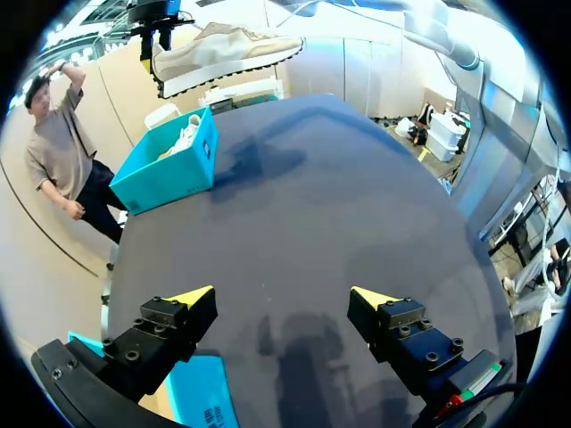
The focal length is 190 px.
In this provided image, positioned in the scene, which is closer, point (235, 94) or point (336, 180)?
point (336, 180)

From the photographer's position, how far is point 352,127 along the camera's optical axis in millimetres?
630

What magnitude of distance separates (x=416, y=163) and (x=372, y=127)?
0.829 ft

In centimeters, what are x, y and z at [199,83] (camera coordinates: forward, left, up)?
(23.2, 14.1, 22.6)

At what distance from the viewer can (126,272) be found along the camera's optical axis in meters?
0.347

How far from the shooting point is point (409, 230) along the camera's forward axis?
34.0 centimetres

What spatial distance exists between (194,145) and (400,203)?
508 mm

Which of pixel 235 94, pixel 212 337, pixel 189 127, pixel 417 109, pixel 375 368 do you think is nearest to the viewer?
pixel 375 368

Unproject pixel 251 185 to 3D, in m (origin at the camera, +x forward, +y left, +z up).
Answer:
(0.476, 0.084, 0.087)

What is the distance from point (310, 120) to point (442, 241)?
0.634 meters

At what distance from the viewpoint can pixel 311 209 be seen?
0.403m

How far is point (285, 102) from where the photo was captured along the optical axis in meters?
0.868

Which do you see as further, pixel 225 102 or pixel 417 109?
pixel 417 109

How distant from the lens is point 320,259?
332 mm

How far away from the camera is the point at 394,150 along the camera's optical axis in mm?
519

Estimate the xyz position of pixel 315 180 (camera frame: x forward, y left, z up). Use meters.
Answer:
(0.460, -0.079, 0.095)

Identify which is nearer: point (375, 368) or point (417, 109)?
point (375, 368)

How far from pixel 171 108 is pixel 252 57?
7.413 feet

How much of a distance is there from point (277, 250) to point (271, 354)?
7.52 inches

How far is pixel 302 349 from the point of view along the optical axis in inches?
9.41

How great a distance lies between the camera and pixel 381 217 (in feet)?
1.218

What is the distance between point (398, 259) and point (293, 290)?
0.680 feet

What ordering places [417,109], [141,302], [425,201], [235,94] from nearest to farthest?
[141,302] < [425,201] < [235,94] < [417,109]
